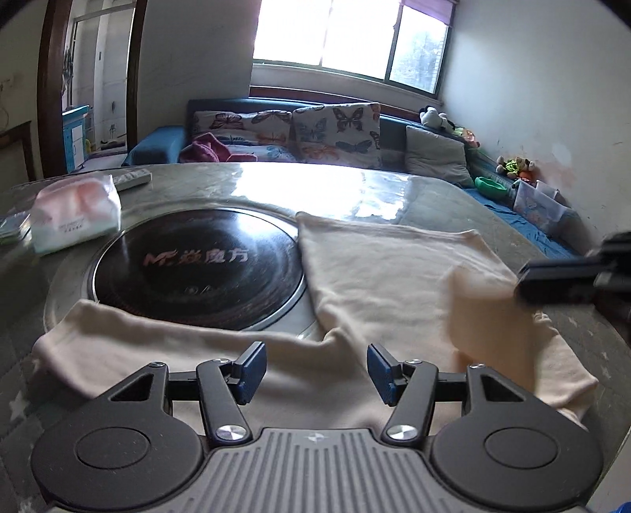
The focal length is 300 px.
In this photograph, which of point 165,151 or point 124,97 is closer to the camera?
point 165,151

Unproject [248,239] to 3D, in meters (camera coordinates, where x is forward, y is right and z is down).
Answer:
(0.332, -0.079, -0.044)

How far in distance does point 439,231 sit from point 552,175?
7.029 feet

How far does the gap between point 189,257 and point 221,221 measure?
3.39 inches

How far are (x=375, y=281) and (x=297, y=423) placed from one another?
0.540ft

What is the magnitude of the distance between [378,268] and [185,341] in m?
0.20

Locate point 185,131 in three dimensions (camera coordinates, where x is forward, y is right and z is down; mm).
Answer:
(1467, -788, -874)

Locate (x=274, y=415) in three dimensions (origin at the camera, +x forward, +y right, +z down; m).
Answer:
(0.166, -0.026, 0.085)

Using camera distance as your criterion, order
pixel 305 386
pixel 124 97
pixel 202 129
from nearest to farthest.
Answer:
pixel 305 386 < pixel 202 129 < pixel 124 97

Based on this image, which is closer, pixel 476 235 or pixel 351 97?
pixel 476 235

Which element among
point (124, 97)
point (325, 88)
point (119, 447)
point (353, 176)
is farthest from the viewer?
point (124, 97)

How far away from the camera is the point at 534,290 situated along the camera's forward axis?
0.14 meters

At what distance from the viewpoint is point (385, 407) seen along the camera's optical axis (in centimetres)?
16.8

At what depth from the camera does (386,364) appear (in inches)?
4.32

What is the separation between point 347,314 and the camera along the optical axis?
9.50 inches

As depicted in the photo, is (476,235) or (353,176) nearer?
(476,235)

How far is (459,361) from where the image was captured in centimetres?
21.0

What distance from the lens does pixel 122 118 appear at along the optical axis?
298.1 centimetres

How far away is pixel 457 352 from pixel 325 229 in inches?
8.35

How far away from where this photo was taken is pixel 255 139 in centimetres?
160.3

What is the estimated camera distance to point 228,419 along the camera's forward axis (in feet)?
0.21

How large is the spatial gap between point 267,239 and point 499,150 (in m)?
2.67

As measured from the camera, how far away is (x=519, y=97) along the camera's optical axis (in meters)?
1.70
